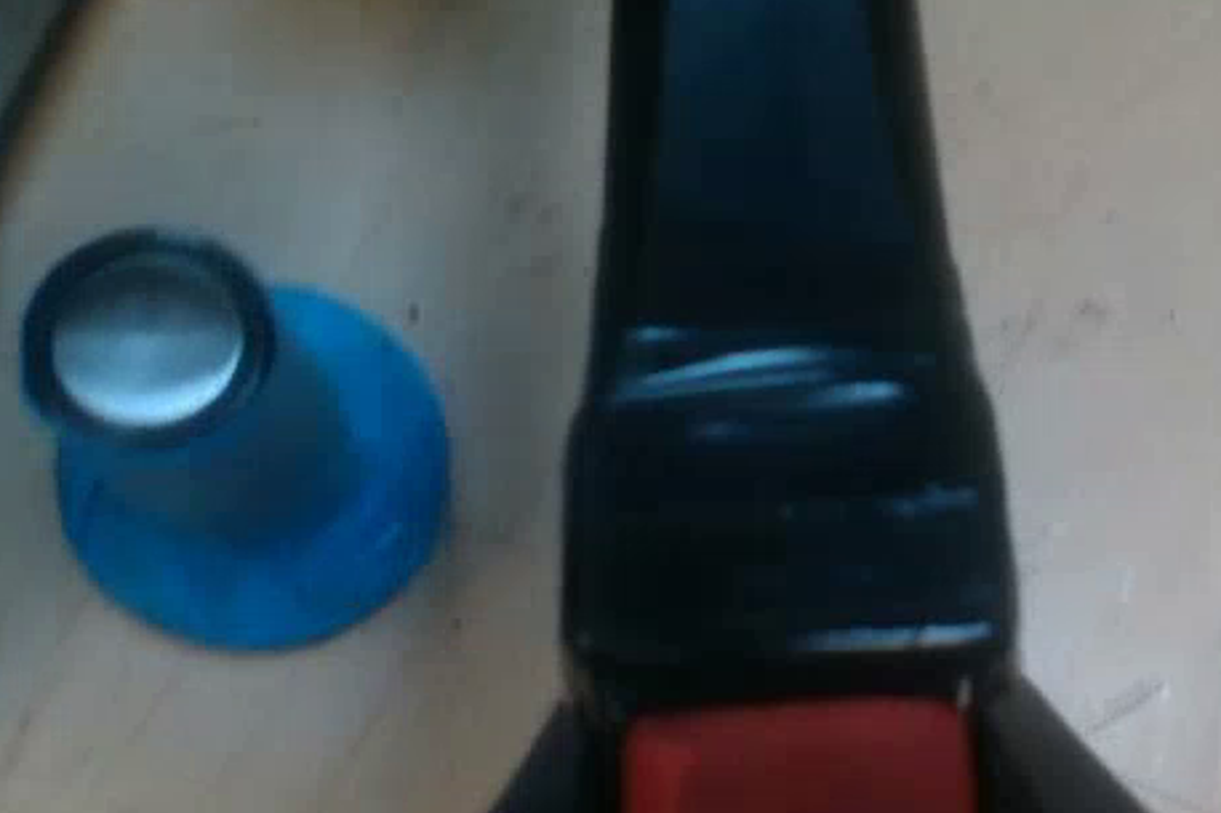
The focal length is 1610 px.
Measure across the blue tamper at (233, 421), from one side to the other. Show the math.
True span: about 5.0 cm
Edges: (142, 620), (297, 286)
Apparent span = sqrt((297 - 142)^2 + (620 - 286)^2) = 368 px
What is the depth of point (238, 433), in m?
0.167
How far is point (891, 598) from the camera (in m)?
0.092
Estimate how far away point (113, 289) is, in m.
0.164
